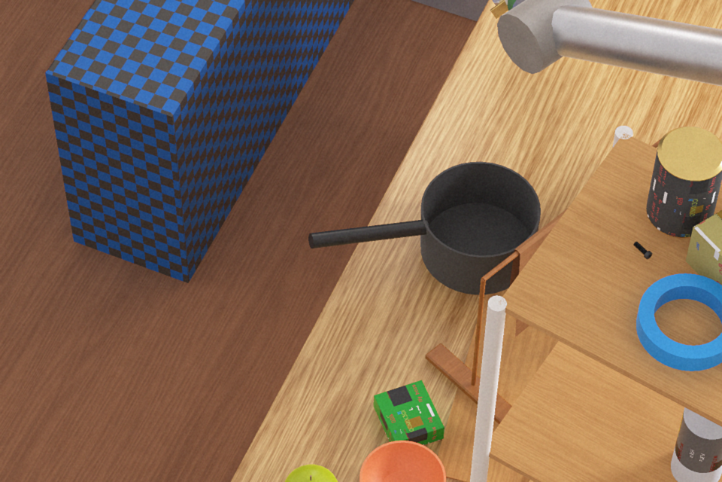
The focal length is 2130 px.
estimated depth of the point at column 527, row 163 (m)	3.18
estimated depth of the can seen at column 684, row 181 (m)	2.25
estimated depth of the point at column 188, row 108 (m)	3.54
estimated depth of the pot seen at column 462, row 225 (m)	3.10
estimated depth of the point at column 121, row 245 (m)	3.86
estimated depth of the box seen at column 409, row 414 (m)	2.88
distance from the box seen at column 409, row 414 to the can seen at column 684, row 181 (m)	0.75
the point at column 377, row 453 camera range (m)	2.84
